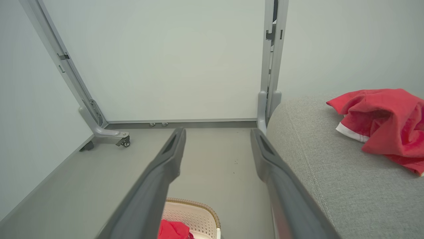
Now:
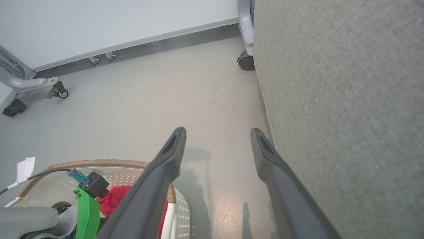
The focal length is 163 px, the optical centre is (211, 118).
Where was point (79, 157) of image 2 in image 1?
hidden
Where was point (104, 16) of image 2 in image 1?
[172, 103]
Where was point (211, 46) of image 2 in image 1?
[236, 131]
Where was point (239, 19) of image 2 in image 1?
[257, 119]
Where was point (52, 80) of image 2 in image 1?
[124, 134]
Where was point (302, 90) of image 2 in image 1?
hidden
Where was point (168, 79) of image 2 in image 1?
[203, 150]
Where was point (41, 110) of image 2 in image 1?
[105, 152]
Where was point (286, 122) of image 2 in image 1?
hidden
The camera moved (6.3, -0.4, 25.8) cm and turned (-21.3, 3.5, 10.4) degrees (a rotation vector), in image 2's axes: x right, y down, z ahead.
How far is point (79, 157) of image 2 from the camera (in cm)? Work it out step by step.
Match in image 1: hidden, so can't triangulate
Depth by eye ≈ 48.2 cm
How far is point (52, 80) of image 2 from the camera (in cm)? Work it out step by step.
Match in image 1: (124, 134)
Lens distortion: too large to triangulate
Depth by eye ≈ 60.9 cm
